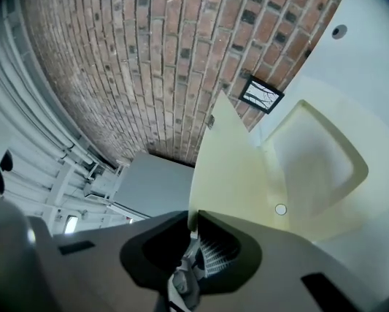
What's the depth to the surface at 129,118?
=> about 72.0 centimetres
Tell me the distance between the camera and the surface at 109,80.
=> about 47.0 centimetres
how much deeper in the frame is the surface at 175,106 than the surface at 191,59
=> about 21.3 centimetres
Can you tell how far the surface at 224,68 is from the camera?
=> about 35.2 centimetres
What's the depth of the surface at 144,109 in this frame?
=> about 62.1 centimetres
